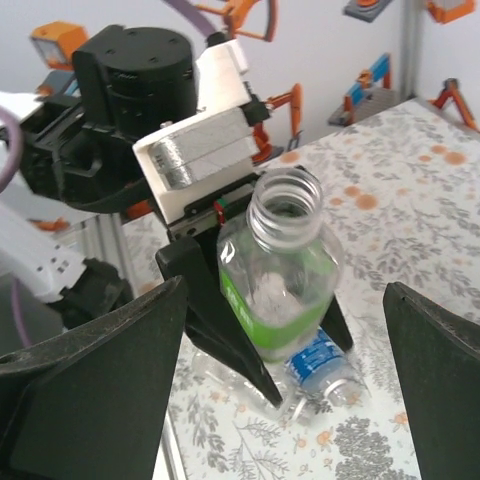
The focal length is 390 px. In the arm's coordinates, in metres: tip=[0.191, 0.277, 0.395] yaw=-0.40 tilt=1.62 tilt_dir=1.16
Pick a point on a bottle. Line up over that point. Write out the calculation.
Bottle: pixel (273, 290)
Going straight down, the gripper lands: below the image
Error right in the image ≈ -0.011 m
Error up in the image ≈ 0.024 m
Image right, in the arm's axes = (cos(yaw), sin(yaw)) = (cos(-0.40), sin(-0.40)) = (0.921, -0.389)
Image up, in the arm's axes = (-sin(yaw), cos(yaw)) = (0.389, 0.921)
Move = error right × image right + error up × image up = -0.011 × (0.921, -0.389) + 0.024 × (0.389, 0.921) = (-0.001, 0.026) m
Goal = tip + move = (0.191, 0.277) + (-0.001, 0.026) = (0.190, 0.303) m
Length of the move = √((-0.001)² + 0.026²) = 0.026 m
Lined up to begin with (within 0.02 m)? 0.026 ≥ 0.02, so no
